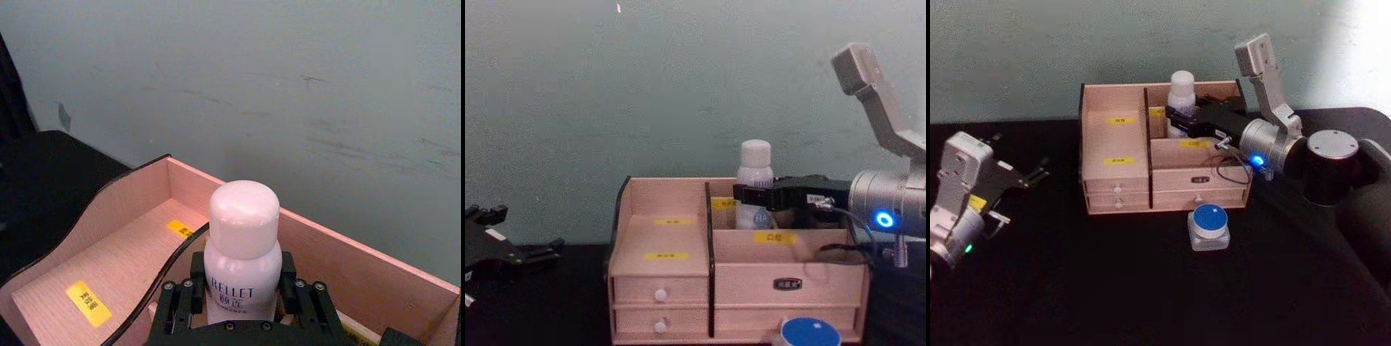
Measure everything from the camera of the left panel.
(1) what is distance between the bottle located at (243, 238) and the point at (328, 240)
Answer in millimeters. Number only.
Solution: 114
(2) Estimate depth: the point at (434, 170). Answer in millimeters. Number only.
Solution: 236
(3) The point at (289, 170) is how far from the point at (434, 170)? Answer in millimeters. Number only.
Solution: 139
(4) Is it the point at (321, 194) or the bottle located at (243, 238) that's closer to the camera?
Solution: bottle located at (243, 238)
(5) Estimate the depth separation of the point at (173, 203) relative to the point at (328, 240). Answer in millimeters. Number only.
Solution: 117
